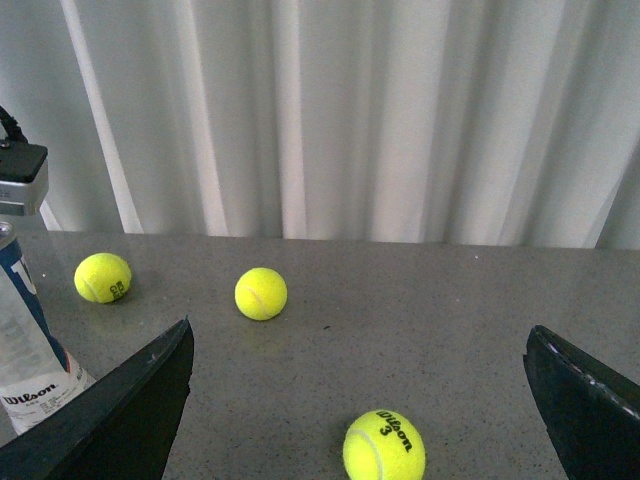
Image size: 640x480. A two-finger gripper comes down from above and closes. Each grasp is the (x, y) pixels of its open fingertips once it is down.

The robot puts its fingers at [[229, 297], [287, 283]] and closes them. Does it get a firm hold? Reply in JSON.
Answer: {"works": true}

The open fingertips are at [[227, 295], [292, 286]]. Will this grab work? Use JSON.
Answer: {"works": true}

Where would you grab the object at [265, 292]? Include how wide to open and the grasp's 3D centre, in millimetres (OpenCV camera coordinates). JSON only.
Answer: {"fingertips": [[229, 299], [293, 291]], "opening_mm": 84, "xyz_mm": [-78, 67, 528]}

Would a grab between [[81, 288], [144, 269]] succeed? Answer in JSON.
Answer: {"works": false, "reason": "slips"}

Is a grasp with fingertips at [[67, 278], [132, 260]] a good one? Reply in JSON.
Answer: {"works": false, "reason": "slips"}

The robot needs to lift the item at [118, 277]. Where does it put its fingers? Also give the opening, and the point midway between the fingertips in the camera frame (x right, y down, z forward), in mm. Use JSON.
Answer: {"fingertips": [[73, 291], [132, 266]], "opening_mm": 82, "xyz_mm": [-304, 47, 558]}

